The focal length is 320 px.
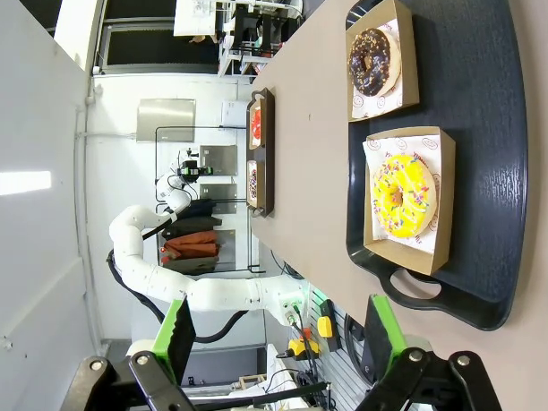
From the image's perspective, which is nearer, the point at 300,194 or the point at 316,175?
the point at 316,175

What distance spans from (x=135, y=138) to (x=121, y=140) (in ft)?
0.70

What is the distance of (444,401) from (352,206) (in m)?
0.39

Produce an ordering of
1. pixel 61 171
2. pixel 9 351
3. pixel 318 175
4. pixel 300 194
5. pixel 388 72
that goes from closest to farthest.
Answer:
pixel 388 72 → pixel 318 175 → pixel 300 194 → pixel 9 351 → pixel 61 171

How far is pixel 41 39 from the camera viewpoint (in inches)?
93.05

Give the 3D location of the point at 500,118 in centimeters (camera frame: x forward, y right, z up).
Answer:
(23.5, 20.3, 7.9)

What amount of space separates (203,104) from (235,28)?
67.93 inches

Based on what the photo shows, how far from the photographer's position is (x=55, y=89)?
291.9cm

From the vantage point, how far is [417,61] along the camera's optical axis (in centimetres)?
33.5

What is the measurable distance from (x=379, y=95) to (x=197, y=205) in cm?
423.9

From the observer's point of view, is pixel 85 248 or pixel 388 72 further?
pixel 85 248

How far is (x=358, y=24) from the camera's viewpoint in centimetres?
39.8

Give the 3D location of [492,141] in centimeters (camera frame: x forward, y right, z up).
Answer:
(24.7, 20.0, 5.9)

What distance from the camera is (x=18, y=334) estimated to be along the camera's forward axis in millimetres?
1916

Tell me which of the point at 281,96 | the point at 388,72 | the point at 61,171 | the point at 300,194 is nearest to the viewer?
the point at 388,72

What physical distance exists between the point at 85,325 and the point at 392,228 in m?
4.46

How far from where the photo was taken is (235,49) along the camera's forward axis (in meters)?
3.14

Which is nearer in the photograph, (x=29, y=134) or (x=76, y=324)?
(x=29, y=134)

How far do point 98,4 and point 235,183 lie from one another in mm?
3580

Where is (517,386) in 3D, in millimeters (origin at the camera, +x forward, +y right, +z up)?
(202, 222, -162)

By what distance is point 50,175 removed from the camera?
2968 mm

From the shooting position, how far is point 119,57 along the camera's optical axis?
4.22m

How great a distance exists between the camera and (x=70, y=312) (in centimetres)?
317.1
